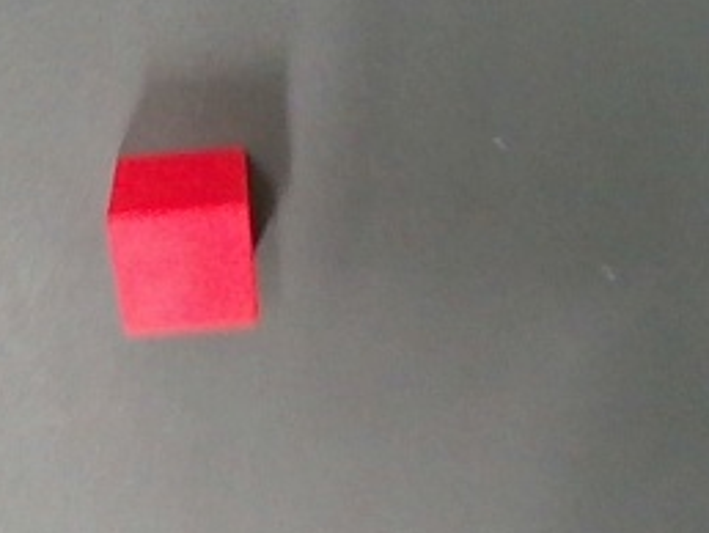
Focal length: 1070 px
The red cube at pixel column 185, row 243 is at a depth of 265 mm.
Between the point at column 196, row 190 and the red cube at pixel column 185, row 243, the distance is 14 mm.
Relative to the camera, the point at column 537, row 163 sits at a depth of 304 mm.
